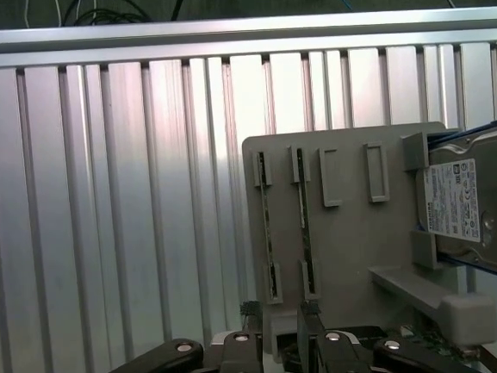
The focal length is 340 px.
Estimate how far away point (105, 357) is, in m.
0.34
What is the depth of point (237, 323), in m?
0.34
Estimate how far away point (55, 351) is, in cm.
33.4
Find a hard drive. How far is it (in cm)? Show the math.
Position in the image: (481, 185)
Endpoints: (478, 130), (482, 268)
Size in the image = √((482 - 478)² + (268 - 130)²) = 138 px
Real size ≈ 10.3 cm
Depth = focal length · real size / size in the image = 340 · 10.3 / 138 = 25.4 cm
